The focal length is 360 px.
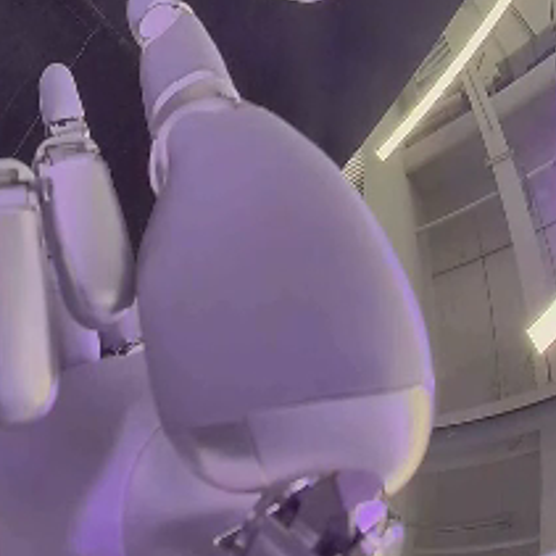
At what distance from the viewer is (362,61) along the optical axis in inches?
46.81

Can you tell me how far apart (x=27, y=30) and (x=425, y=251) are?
2.768 m

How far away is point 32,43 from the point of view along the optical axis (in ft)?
1.872

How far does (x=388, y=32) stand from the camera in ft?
3.776

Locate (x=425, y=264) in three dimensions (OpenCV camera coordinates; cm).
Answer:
(112.3, -2.9, 271.6)

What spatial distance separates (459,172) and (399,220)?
0.671 m

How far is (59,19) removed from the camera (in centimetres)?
60.9

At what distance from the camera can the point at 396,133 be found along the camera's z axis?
7.386ft

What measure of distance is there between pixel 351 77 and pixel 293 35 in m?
0.266

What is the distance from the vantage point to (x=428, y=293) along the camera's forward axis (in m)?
2.716

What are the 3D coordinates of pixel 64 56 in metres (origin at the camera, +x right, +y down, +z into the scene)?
(-0.492, -0.405, 0.651)

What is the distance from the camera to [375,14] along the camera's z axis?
3.604ft

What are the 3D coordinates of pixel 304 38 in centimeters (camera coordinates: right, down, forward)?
(11.8, -62.2, 108.4)

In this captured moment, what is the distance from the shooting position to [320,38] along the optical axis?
109.8cm

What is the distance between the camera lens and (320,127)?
1.304 metres
